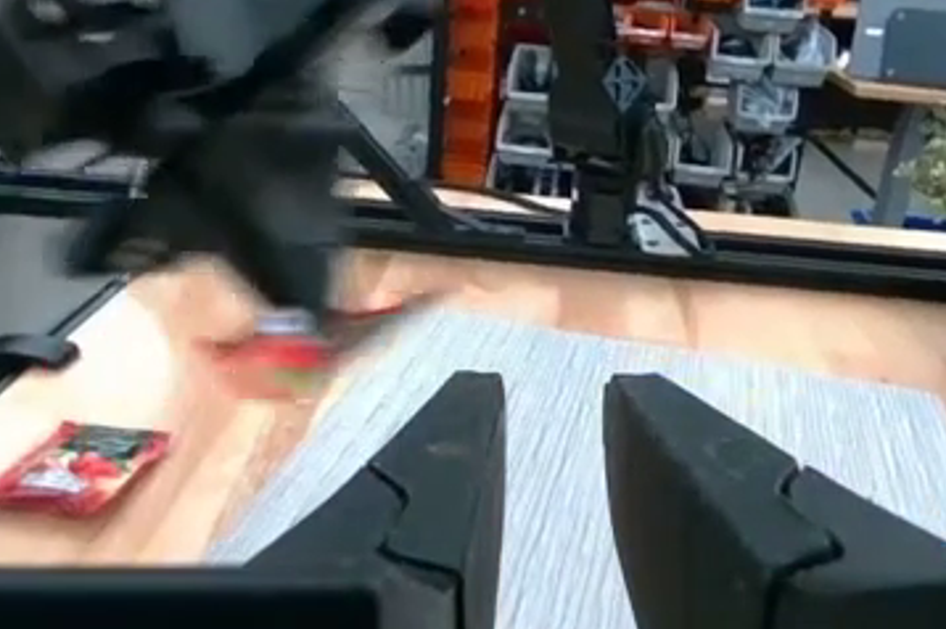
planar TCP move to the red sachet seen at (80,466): 21 centimeters left / 20 centimeters down
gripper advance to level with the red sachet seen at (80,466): 27 centimeters
